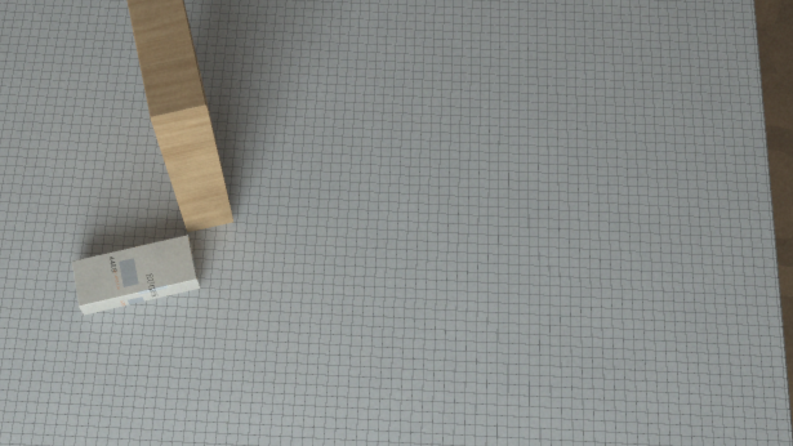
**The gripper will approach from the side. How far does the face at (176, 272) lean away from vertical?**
approximately 90°

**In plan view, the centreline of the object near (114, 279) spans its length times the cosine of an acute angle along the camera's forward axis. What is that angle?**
approximately 72°

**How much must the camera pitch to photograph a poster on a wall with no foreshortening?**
approximately 68°

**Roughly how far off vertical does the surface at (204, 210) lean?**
approximately 0°

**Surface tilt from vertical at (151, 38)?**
approximately 90°

